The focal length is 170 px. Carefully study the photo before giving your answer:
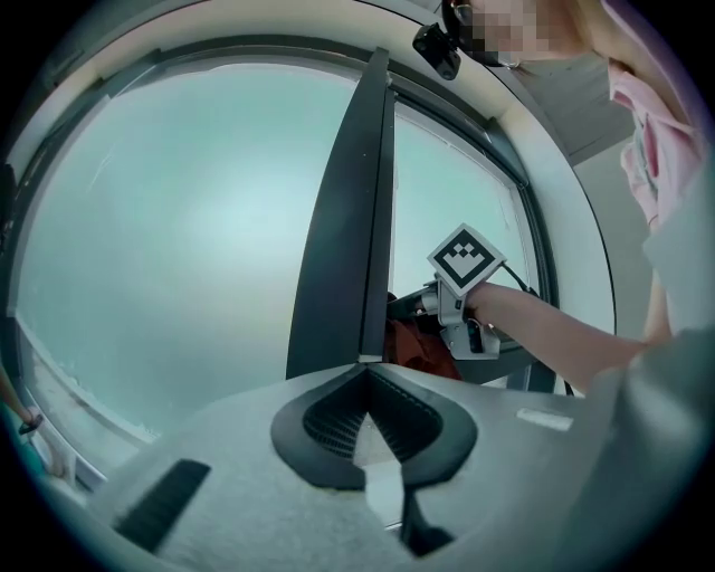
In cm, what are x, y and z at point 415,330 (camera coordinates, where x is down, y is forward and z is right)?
(6.9, 23.3, 7.7)

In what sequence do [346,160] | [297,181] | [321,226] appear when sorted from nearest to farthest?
[321,226] → [346,160] → [297,181]

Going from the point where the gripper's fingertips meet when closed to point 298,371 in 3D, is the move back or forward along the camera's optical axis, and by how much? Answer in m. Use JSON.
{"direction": "forward", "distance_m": 0.047}

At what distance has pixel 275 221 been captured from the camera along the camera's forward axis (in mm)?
265

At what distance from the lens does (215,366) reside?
200mm

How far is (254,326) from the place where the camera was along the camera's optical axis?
0.763ft

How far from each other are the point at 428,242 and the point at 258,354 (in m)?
0.419

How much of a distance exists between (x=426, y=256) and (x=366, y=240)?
9.00 inches

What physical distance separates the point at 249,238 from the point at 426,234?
379mm

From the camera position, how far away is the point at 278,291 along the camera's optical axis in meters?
0.252

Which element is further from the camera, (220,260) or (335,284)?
(220,260)

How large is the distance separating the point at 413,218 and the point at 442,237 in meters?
0.097

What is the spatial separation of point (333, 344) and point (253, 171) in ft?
1.159

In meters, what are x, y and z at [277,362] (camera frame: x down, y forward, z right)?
(0.126, 0.235, -0.132)

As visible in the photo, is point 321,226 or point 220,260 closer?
point 321,226

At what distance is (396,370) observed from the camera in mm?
95

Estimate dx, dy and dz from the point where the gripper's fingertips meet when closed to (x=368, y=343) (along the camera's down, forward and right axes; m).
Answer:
(0.027, 0.104, 0.001)

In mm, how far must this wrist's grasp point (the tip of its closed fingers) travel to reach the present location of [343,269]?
109

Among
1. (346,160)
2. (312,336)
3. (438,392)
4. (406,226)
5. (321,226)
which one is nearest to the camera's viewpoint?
(438,392)

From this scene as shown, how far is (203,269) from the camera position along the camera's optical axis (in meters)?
0.218

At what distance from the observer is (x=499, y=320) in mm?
168

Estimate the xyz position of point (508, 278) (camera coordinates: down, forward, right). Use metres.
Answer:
(-0.014, 0.507, 0.542)

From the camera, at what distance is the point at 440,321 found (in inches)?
7.40

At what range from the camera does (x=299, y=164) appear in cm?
29.4

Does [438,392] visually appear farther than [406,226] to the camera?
No

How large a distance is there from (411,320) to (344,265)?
126mm

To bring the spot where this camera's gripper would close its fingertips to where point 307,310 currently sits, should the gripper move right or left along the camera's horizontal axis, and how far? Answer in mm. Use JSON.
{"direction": "left", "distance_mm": 64}
